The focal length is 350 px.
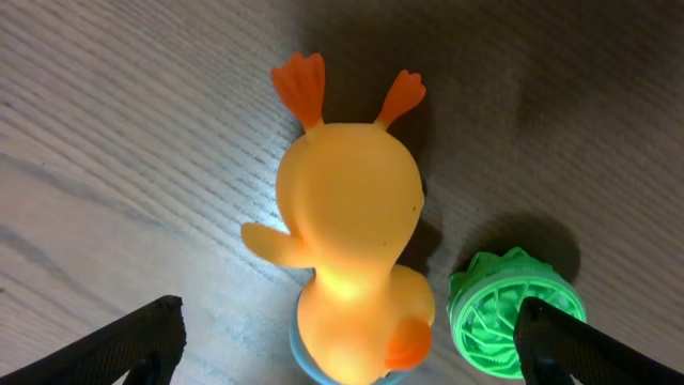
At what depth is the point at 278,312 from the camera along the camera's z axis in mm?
177

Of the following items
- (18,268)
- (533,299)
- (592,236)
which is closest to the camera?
(533,299)

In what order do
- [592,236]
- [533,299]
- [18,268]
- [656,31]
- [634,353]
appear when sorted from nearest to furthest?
[634,353] < [533,299] < [656,31] < [592,236] < [18,268]

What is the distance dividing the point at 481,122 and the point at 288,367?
0.16 meters

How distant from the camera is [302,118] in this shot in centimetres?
10.4

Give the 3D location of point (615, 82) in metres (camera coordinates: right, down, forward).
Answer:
(0.099, -0.041, 0.126)

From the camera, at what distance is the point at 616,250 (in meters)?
0.15

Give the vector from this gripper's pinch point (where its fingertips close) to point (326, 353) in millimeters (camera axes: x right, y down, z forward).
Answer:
(-6, 24, 29)

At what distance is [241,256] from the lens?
167mm

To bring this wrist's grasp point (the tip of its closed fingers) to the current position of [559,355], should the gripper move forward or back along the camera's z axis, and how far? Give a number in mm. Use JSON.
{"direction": "back", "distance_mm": 17}

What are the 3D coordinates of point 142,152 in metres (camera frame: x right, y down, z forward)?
(-0.090, -0.018, 0.154)

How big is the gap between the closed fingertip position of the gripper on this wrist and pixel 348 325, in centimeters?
2.5

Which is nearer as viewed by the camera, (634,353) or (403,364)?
(634,353)

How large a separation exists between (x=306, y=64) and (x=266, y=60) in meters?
0.04

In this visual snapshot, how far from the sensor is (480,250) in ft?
0.51

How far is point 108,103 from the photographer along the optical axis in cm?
14.8

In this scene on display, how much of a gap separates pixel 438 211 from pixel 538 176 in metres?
0.04

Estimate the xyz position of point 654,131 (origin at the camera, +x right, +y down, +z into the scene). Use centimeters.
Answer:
(11.8, -2.4, 13.1)

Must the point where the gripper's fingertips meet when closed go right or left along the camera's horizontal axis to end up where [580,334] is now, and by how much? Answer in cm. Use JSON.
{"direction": "right", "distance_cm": 5.1}

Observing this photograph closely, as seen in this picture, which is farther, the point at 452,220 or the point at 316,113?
the point at 452,220

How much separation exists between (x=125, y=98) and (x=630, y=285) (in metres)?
0.23

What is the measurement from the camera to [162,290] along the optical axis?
0.18 m

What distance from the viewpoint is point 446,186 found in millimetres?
146

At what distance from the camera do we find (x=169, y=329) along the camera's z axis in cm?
8.9

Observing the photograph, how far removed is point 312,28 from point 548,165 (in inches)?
4.23

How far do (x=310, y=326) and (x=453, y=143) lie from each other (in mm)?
90

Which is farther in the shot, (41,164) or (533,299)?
(41,164)
